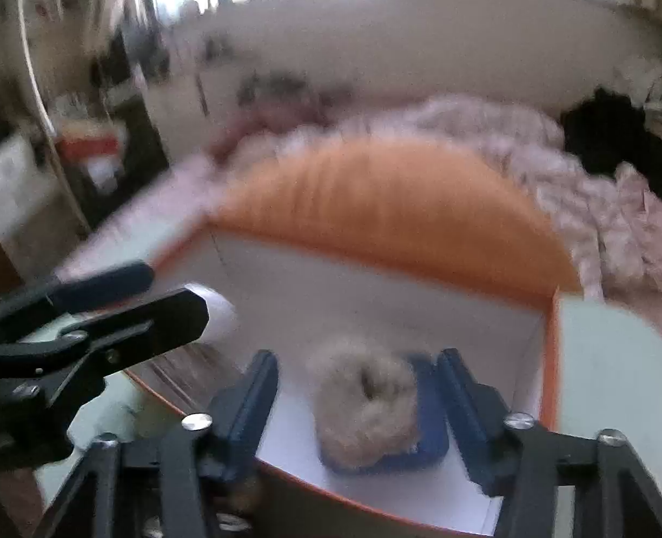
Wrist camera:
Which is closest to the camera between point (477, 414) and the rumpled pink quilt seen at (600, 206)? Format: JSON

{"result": "point (477, 414)"}

